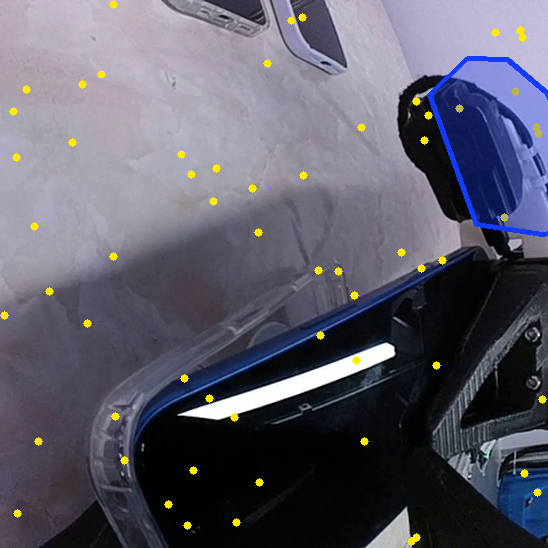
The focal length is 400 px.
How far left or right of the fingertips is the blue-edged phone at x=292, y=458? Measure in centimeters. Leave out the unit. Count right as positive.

0.1

